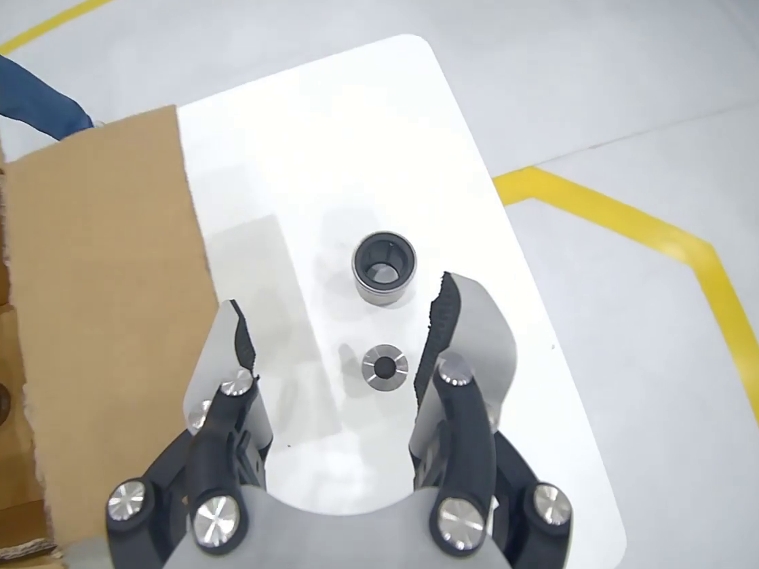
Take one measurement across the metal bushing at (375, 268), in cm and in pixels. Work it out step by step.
Real span ≈ 5.0 cm
Edges: (353, 272), (416, 263)
Apparent span = √((416 − 353)² + (272 − 263)²) = 64 px
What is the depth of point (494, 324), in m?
0.092
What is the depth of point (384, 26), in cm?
109.7
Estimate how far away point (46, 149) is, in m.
0.190
